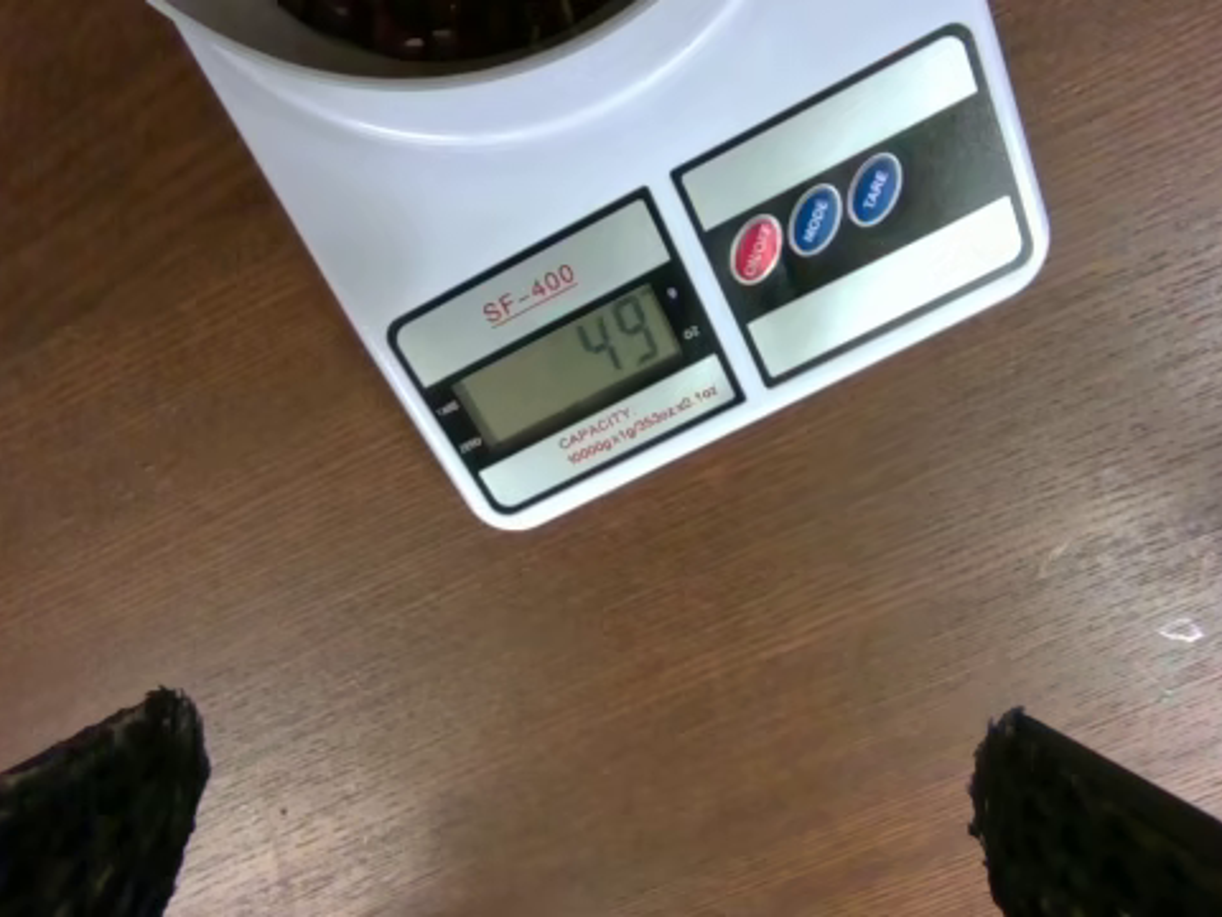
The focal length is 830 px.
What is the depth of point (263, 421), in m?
0.220
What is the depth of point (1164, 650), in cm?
23.4
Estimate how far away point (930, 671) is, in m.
0.237
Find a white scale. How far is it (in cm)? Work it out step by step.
Pixel: (645, 225)
Opposite edges: (319, 264), (1039, 264)
Size in the image = 1039 - 319 = 720 px
Real size ~ 16.5 cm
Distance from the camera = focal length * real size / size in the image = 830 * 16.5 / 720 = 19.0 cm
